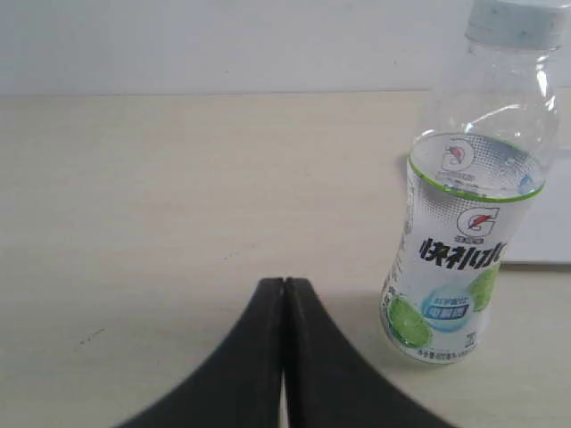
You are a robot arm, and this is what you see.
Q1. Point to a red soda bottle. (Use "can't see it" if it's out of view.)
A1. can't see it

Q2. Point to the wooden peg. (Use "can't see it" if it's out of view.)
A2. can't see it

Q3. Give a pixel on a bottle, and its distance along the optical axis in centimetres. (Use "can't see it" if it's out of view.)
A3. column 464, row 223, 22.5 cm

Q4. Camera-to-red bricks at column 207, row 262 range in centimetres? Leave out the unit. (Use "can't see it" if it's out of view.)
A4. can't see it

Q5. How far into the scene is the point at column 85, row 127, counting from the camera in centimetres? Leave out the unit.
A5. 58.1

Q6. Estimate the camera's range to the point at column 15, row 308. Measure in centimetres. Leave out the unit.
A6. 33.6

